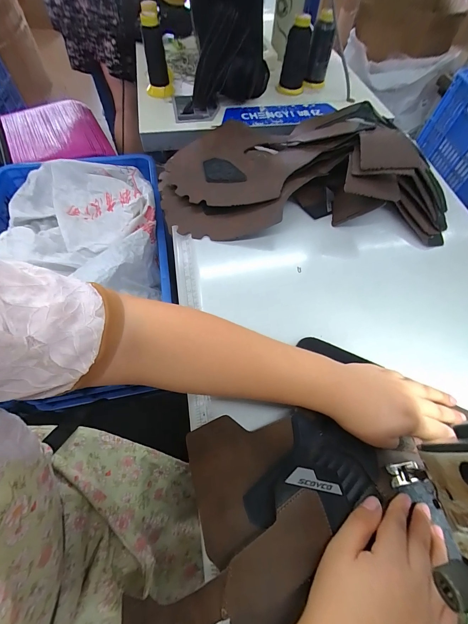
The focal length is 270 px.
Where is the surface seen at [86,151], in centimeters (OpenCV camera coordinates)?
(-48.2, -52.5, 88.4)

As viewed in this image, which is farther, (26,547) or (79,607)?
(79,607)

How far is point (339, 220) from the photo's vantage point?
43.5 centimetres

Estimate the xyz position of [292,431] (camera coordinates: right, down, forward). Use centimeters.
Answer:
(5.8, 11.8, 26.7)

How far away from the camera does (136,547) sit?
0.342m

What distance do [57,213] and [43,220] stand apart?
0.130ft

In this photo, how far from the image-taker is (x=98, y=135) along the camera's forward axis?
895mm

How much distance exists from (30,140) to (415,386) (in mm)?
1265

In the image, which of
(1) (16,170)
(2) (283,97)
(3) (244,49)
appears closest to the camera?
(3) (244,49)

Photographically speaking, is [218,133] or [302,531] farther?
[218,133]

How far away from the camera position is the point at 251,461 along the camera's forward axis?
27.3cm

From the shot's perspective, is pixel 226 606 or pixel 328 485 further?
pixel 328 485

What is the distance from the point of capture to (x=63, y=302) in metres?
0.189

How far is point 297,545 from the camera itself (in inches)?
9.36

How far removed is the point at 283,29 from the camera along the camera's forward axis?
66.2cm

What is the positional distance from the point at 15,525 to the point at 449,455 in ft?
1.042

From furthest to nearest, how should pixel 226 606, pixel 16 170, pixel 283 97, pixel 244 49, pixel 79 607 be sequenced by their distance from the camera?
pixel 16 170 → pixel 283 97 → pixel 244 49 → pixel 79 607 → pixel 226 606

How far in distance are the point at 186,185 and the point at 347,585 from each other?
1.623 feet

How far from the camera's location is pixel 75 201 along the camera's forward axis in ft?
2.323

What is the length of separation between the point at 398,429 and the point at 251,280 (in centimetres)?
32.7

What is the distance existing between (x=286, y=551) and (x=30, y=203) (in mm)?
813

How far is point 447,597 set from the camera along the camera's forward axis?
0.150 m

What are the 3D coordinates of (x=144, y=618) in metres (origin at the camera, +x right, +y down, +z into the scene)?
(-0.082, 0.282, 0.249)
